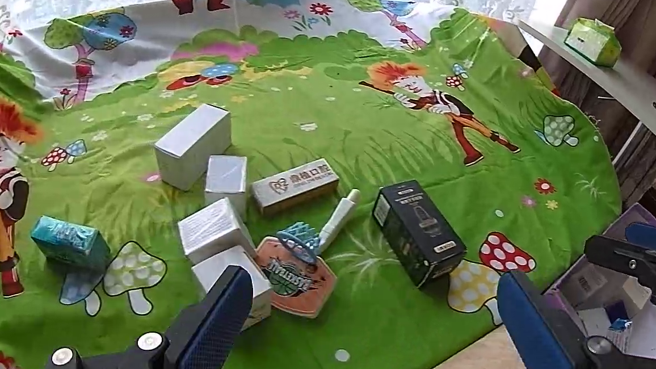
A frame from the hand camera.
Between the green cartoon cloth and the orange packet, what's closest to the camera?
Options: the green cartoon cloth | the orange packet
the orange packet
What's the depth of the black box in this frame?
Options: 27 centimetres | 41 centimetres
27 centimetres
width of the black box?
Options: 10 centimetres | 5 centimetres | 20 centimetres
5 centimetres
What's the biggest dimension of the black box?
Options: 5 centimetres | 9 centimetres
9 centimetres
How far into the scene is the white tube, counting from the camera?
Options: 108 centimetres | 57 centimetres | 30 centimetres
30 centimetres
